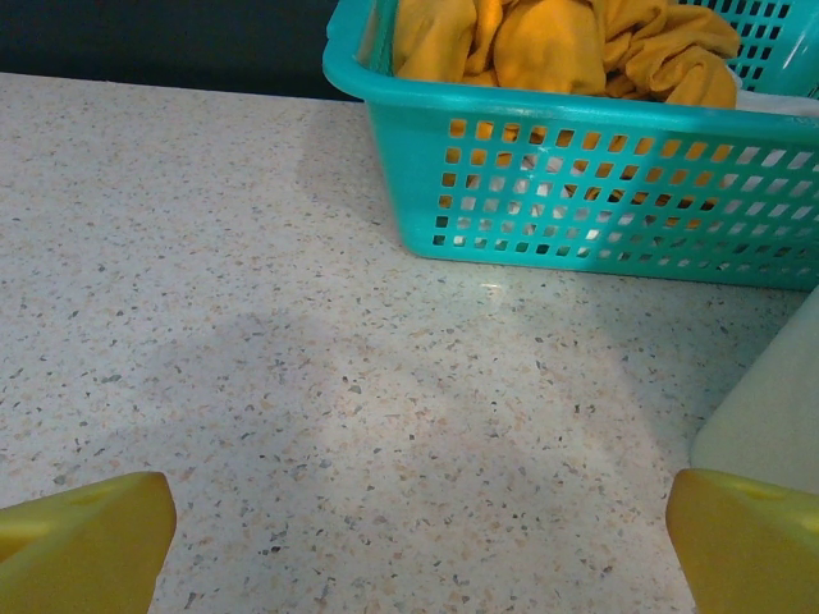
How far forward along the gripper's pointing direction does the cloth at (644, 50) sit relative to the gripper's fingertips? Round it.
26 cm
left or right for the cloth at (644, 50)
right
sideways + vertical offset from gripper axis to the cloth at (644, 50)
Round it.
right 13 cm, up 8 cm
